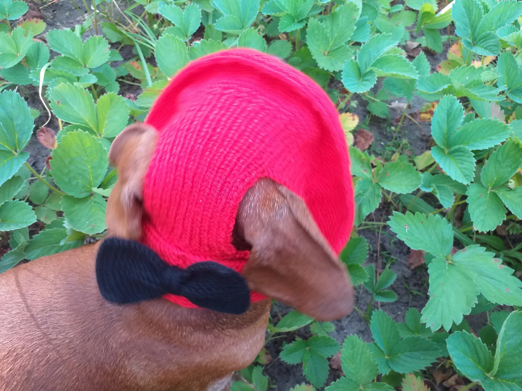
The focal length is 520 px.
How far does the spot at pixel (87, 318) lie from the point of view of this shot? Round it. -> Close to 41cm.
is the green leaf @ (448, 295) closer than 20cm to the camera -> No.
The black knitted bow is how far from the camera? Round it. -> 34cm from the camera.
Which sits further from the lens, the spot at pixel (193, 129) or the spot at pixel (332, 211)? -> Probably the spot at pixel (332, 211).
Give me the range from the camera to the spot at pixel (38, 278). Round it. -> 45cm or so.
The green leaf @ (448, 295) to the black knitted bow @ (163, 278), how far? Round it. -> Close to 30cm.
